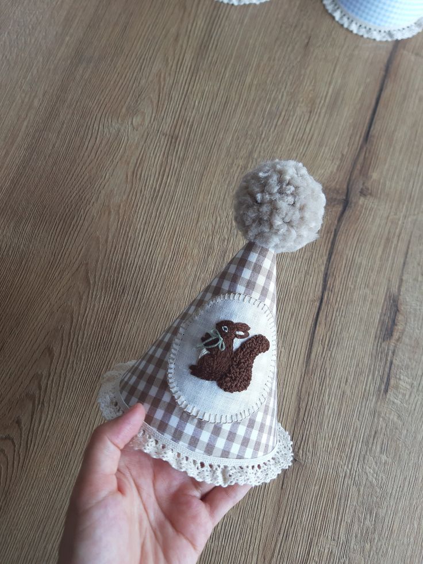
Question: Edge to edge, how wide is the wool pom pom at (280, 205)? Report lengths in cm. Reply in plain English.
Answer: The wool pom pom at (280, 205) has a width of 5.4 cm.

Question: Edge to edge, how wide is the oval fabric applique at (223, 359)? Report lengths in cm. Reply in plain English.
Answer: The oval fabric applique at (223, 359) has a width of 6.3 cm.

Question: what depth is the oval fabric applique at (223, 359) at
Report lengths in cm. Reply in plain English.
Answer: The distance between the lens and the oval fabric applique at (223, 359) is 42.8 cm.

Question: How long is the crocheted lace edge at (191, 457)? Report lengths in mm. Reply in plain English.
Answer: In the real world, the longest dimension of the crocheted lace edge at (191, 457) is about 113 mm.

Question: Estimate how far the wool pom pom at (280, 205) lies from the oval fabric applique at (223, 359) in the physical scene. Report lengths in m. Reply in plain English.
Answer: Going straight from the oval fabric applique at (223, 359) to the wool pom pom at (280, 205) covers 0.096 m.

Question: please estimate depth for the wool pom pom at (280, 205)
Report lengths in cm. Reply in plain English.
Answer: The z-distance from the camera to the wool pom pom at (280, 205) is 42.9 cm.

